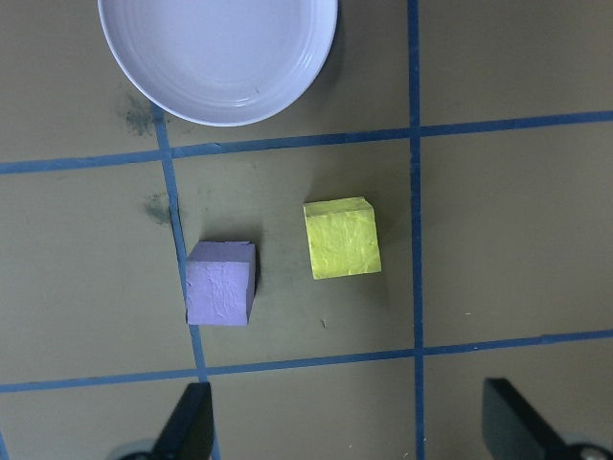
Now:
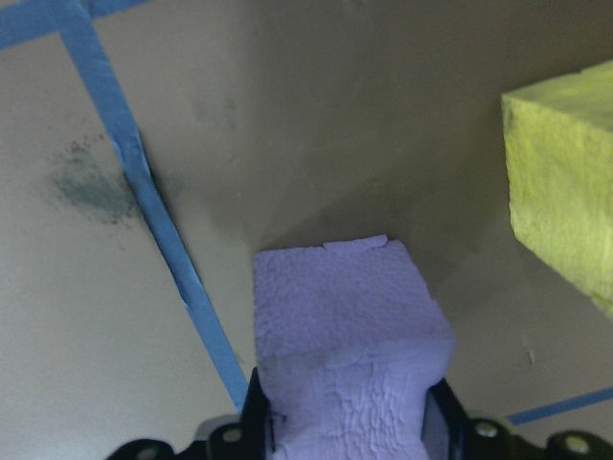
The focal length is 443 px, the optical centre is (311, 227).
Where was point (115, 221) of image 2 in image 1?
[160, 223]
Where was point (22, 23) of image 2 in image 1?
[151, 156]
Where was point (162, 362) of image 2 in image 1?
[161, 288]
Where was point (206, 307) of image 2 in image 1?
[185, 265]
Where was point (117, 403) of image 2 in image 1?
[137, 304]
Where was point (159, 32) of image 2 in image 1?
[191, 165]
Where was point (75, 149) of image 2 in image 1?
[155, 195]
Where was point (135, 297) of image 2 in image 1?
[159, 255]
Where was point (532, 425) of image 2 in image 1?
[328, 366]
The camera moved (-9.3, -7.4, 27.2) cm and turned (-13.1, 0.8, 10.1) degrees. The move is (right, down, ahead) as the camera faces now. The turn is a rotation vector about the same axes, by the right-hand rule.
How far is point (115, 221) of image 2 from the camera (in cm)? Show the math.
Match in image 1: (160, 223)
Lens distortion: small
Corrected for the turn = (160, 223) rotated by (13.1, -0.8, -10.1) degrees = (142, 148)
Shift in y = 148 - 221 = -73 px
Pixels from centre = 148 - 227 = -79 px
Depth = (focal length * move down - pixels from centre * move ahead) / shift = (443 * (-7.4) - (-79) * 27.2) / (-73) = (-3278.2 - (-2148.8)) / (-73) = -1129.4 / (-73) = 15.5 cm
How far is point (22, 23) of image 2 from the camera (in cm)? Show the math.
Match in image 1: (151, 156)
Lens distortion: small
Corrected for the turn = (151, 156) rotated by (13.1, -0.8, -10.1) degrees = (114, 79)
Shift in x = 114 - 22 = 92 px
Pixels from centre = 114 - 311 = -197 px
Depth = (focal length * move right - pixels from centre * move ahead) / shift = (443 * (-9.3) - (-197) * 27.2) / 92 = (-4119.9 - (-5358.4)) / 92 = 1238.5 / 92 = 13.5 cm
